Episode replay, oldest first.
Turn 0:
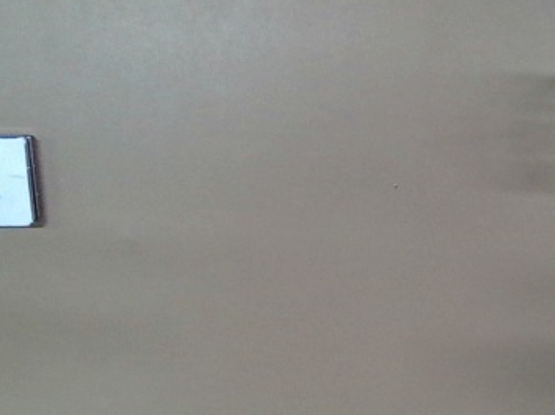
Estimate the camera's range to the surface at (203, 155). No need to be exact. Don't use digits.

fifty-nine centimetres

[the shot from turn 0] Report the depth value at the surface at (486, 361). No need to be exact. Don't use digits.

fifty-five centimetres

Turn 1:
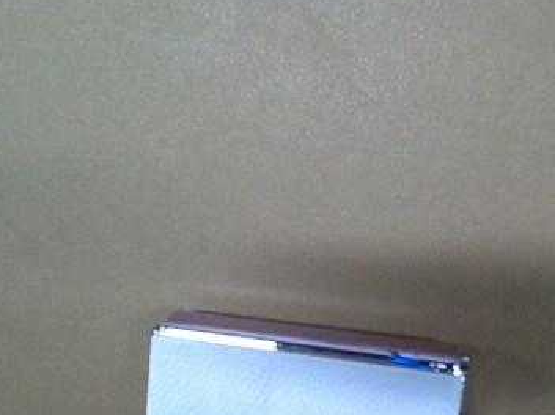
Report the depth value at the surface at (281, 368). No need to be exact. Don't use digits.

fourteen centimetres

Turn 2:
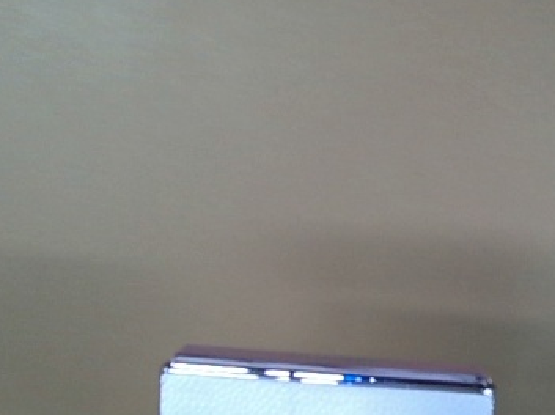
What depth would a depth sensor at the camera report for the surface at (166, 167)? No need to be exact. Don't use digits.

thirty-four centimetres

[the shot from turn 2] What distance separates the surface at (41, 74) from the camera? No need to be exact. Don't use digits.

thirty-four centimetres

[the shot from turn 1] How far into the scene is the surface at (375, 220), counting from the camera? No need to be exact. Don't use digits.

fifteen centimetres

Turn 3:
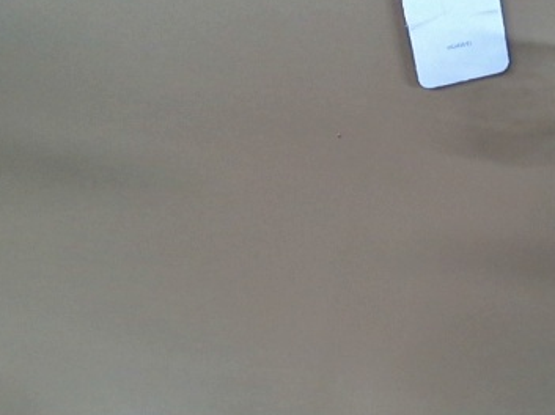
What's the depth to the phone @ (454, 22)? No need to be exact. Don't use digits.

forty-seven centimetres

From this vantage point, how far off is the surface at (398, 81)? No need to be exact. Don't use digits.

fifty-one centimetres

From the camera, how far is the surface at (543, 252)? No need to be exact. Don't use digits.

fifty-three centimetres

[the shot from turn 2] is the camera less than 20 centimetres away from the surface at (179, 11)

no

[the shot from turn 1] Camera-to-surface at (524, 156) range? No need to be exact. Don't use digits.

fourteen centimetres

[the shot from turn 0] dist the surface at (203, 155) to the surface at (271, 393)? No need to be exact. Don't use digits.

twenty-four centimetres

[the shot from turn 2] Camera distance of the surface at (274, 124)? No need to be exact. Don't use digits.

thirty-three centimetres

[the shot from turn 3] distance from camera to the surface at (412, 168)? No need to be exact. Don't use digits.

fifty-three centimetres

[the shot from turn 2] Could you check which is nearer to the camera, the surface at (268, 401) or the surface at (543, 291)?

the surface at (268, 401)

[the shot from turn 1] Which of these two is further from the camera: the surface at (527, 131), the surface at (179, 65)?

the surface at (179, 65)

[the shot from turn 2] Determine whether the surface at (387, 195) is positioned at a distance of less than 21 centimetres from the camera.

no

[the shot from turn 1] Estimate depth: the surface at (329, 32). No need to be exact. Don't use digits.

fifteen centimetres

